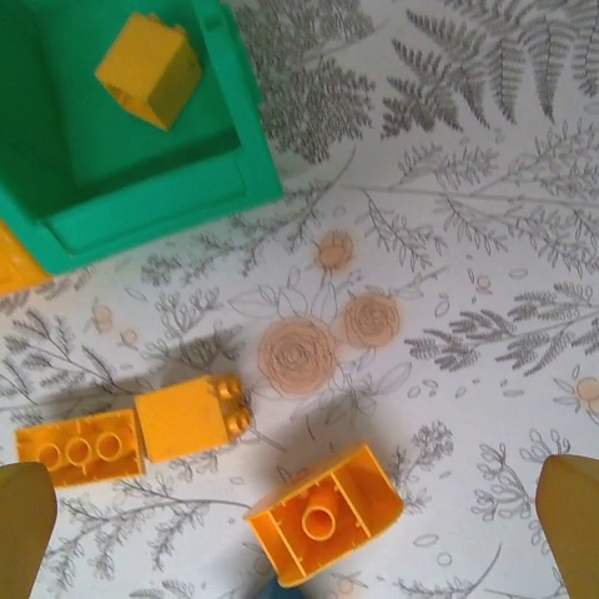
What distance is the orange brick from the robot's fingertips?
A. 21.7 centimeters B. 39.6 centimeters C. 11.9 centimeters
A
